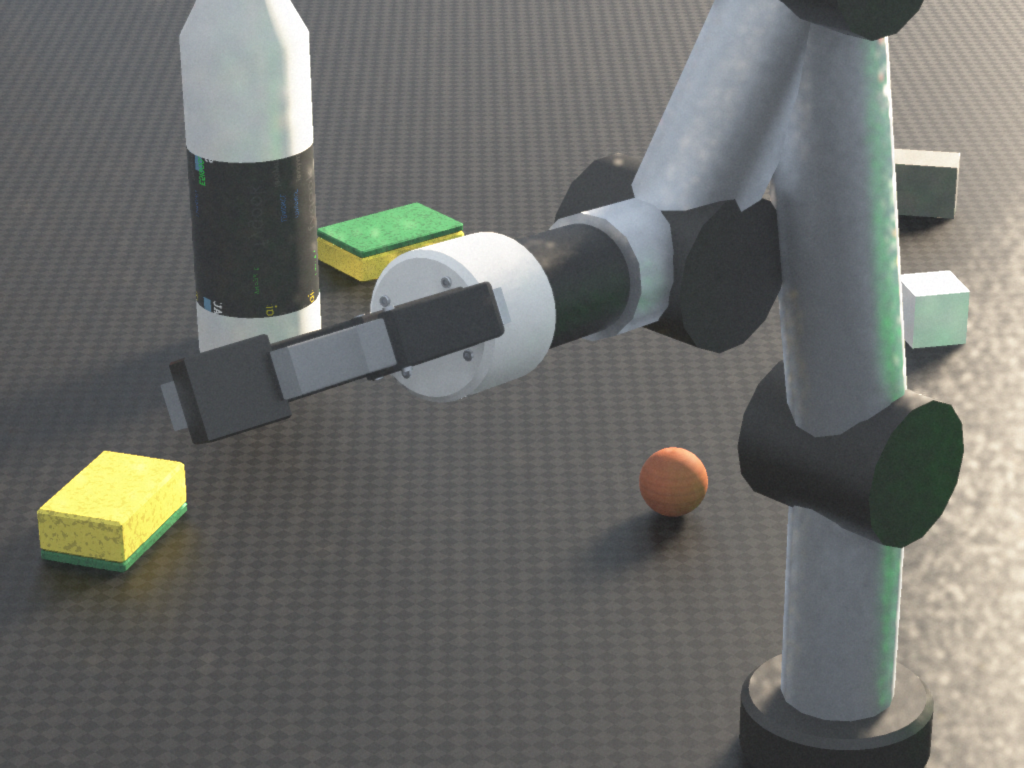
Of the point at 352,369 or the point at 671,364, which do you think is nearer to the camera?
the point at 352,369

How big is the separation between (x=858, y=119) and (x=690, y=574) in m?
0.438

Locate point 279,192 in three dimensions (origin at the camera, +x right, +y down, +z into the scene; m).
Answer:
(-0.160, -0.132, 1.709)

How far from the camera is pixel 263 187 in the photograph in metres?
1.702

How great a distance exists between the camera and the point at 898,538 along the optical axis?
47.71 inches

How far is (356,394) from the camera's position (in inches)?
67.65

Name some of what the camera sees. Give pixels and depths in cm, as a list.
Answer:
- cube [228,390]: 91.0 cm
- block [934,309]: 177.5 cm

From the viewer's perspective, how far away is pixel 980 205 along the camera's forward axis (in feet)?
6.732

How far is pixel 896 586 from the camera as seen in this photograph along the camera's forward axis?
124.8 centimetres

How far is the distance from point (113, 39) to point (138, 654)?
4.042ft

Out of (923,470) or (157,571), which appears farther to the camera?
(157,571)

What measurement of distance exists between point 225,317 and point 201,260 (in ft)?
0.142

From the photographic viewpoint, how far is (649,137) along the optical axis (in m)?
2.217

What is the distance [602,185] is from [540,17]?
143.6 centimetres

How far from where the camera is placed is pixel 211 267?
1.735m

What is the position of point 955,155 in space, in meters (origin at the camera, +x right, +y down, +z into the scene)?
(0.363, -0.187, 2.033)

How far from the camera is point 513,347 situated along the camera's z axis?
102.1 centimetres

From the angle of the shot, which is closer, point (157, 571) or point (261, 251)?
point (157, 571)
